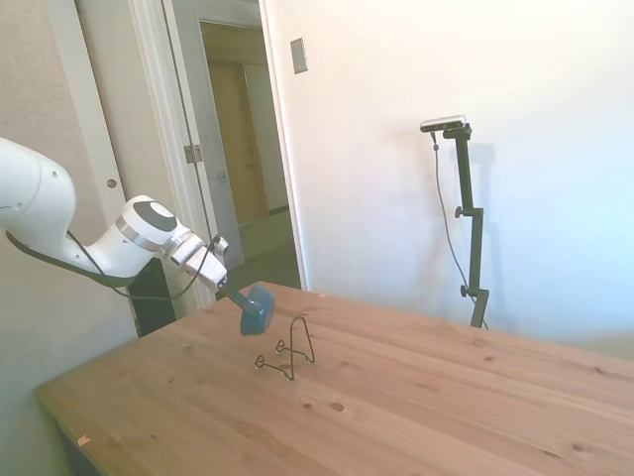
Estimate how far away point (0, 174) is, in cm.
46.2
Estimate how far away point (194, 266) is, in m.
0.759
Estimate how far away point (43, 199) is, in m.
0.513
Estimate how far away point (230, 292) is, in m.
0.840
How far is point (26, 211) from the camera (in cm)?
50.4
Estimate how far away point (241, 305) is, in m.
0.846
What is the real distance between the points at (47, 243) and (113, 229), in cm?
15.4
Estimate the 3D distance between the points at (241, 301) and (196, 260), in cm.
14.5
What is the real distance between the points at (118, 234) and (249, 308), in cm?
30.2
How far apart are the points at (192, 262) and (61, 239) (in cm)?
22.8
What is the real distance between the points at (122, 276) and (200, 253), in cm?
14.8
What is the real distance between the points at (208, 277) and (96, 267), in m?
0.195
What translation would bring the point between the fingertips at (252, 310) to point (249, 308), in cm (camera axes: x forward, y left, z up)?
-0.9, 0.5, 0.6
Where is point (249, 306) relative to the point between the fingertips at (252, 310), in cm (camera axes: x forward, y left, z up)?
-0.8, 0.5, 1.0
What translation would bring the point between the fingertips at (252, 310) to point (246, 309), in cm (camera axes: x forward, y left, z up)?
-1.1, 1.1, 0.4
